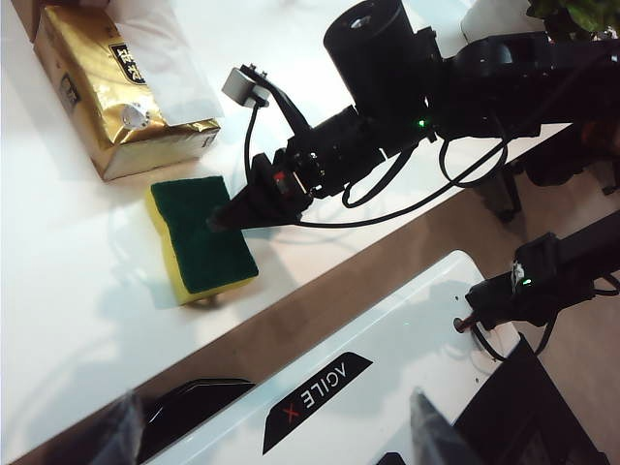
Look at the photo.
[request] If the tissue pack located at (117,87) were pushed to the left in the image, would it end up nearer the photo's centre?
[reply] no
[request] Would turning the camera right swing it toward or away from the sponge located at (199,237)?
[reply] away from
